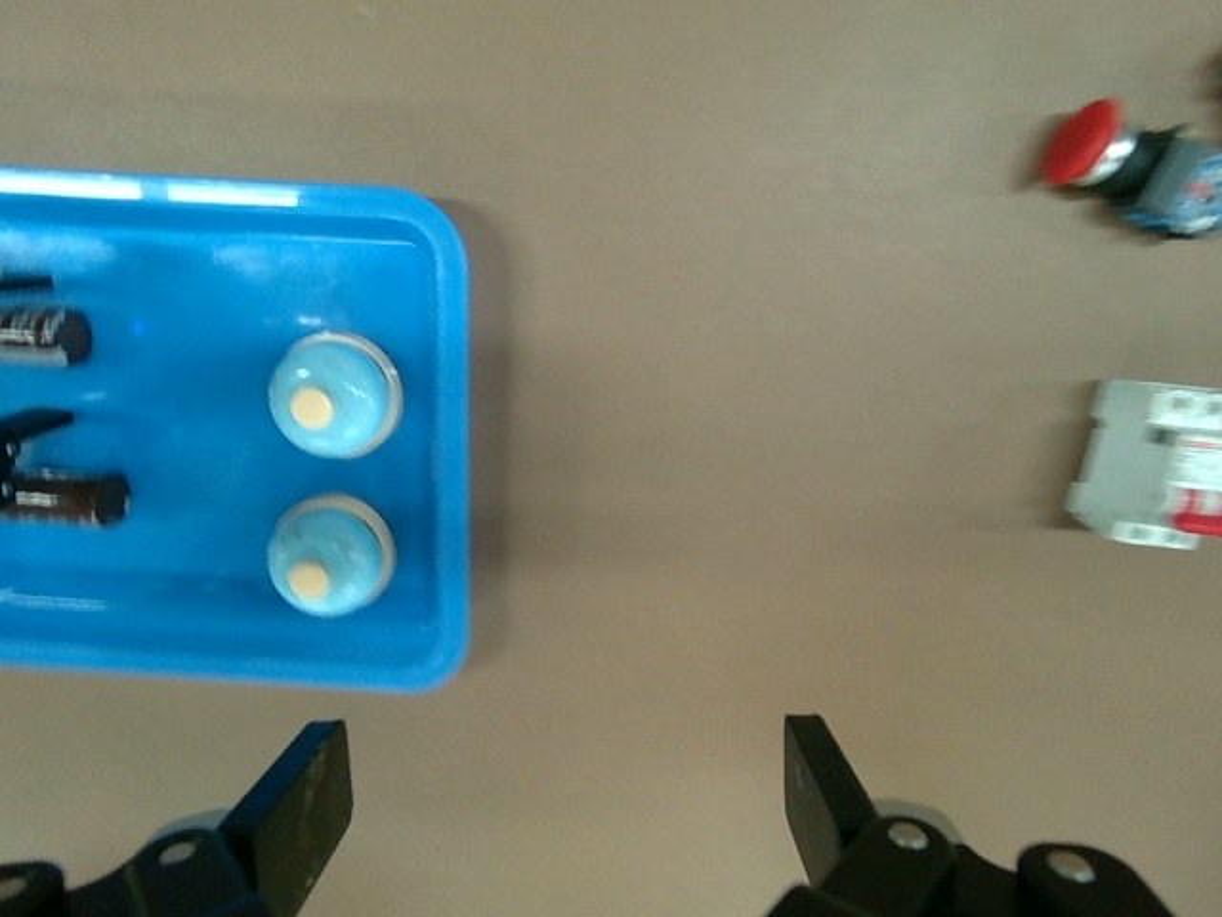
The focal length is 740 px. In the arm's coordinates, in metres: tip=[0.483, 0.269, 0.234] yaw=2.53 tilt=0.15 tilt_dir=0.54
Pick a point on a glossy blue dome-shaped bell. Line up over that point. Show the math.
Glossy blue dome-shaped bell: pixel (337, 390)
Where the gripper would land: (618, 459)
Error right in the image ≈ -0.132 m
Error up in the image ≈ 0.044 m
Image right, in the arm's axes = (cos(yaw), sin(yaw)) = (cos(2.53), sin(2.53)) = (-0.819, 0.574)
Image up, in the arm's axes = (-sin(yaw), cos(yaw)) = (-0.574, -0.819)
Move = error right · image right + error up · image up = -0.132 · (-0.819, 0.574) + 0.044 · (-0.574, -0.819) = (0.083, -0.112) m
Goal = tip + move = (0.483, 0.269) + (0.083, -0.112) = (0.566, 0.157) m
Distance to move = √(0.083² + (-0.112)²) = 0.139 m
Lined up already (within 0.02 m)? 0.139 ≥ 0.02, so no
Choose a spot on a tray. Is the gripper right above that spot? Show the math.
Tray: pixel (197, 277)
Where the gripper would land: (618, 459)
Error right in the image ≈ -0.214 m
Error up in the image ≈ 0.096 m
Image right, in the arm's axes = (cos(yaw), sin(yaw)) = (cos(2.53), sin(2.53)) = (-0.819, 0.574)
Image up, in the arm's axes = (-sin(yaw), cos(yaw)) = (-0.574, -0.819)
Move = error right · image right + error up · image up = -0.214 · (-0.819, 0.574) + 0.096 · (-0.574, -0.819) = (0.120, -0.201) m
Goal = tip + move = (0.483, 0.269) + (0.120, -0.201) = (0.603, 0.068) m
Distance to move = √(0.120² + (-0.201)²) = 0.234 m
Lined up (within 0.02 m)? 0.234 ≥ 0.02, so no
